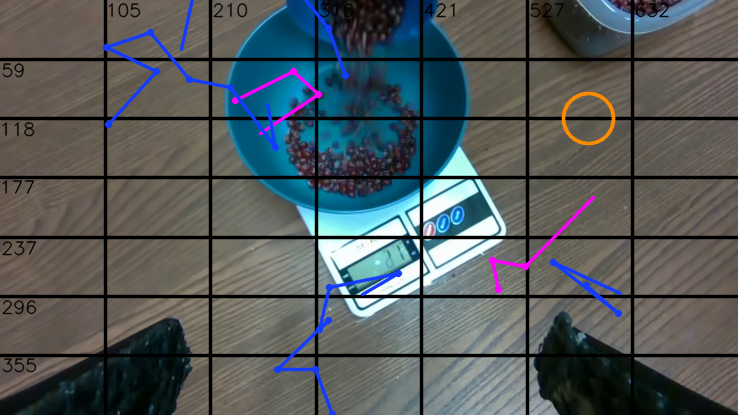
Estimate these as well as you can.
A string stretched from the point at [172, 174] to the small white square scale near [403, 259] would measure 9.0 inches.
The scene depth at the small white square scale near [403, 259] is 12.5 inches.
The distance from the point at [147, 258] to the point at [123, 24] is 9.8 inches.
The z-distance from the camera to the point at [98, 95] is 14.5 inches.
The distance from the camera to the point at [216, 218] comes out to 13.5 inches.
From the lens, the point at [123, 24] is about 15.2 inches away.
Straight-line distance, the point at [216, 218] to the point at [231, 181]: 1.4 inches.
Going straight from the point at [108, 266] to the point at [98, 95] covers 6.8 inches.
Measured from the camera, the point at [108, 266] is 13.1 inches away.
